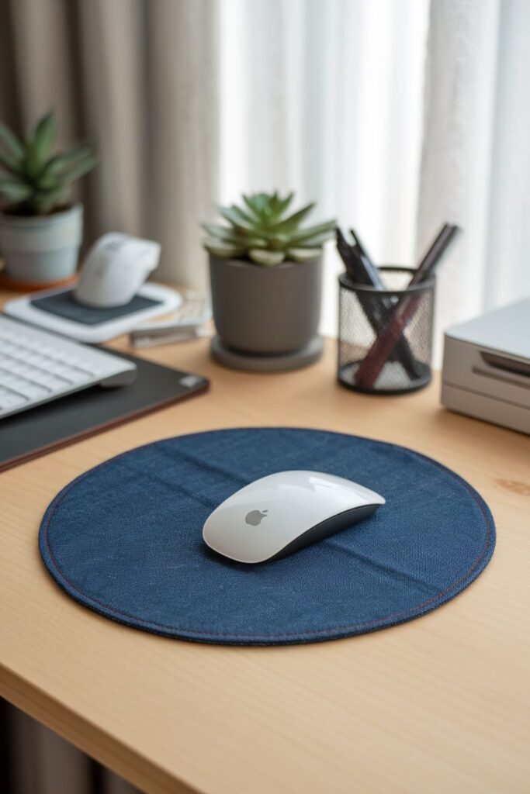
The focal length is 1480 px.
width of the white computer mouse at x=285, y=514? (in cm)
4.9 centimetres
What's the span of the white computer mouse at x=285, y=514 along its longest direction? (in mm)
111 millimetres
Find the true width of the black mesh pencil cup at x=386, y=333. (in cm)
7.2 centimetres
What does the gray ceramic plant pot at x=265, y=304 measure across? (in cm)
8.7 centimetres
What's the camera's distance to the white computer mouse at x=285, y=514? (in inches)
36.1 inches
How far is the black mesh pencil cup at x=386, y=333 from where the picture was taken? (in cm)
113.7 centimetres
